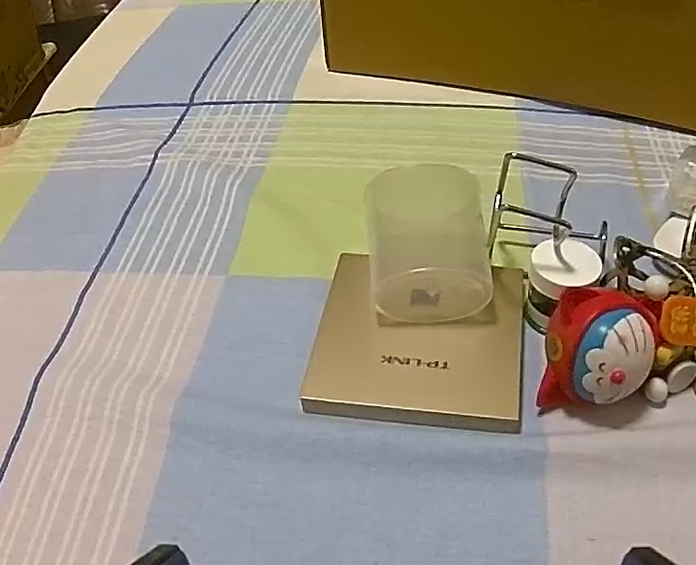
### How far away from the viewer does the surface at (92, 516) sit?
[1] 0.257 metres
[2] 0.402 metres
1

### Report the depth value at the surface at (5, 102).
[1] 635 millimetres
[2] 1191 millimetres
2

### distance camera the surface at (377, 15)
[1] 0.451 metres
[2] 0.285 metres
1

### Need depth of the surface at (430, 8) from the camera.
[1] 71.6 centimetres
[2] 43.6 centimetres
2

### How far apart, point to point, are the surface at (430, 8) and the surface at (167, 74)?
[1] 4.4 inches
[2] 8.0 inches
2

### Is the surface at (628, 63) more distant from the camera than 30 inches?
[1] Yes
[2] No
2

